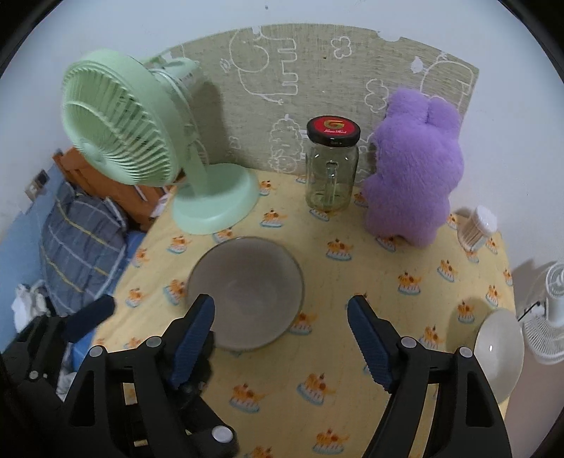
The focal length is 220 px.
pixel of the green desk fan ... (x=123, y=130)
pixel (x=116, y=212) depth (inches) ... 28.3
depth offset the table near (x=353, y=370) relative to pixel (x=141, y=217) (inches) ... -22.0
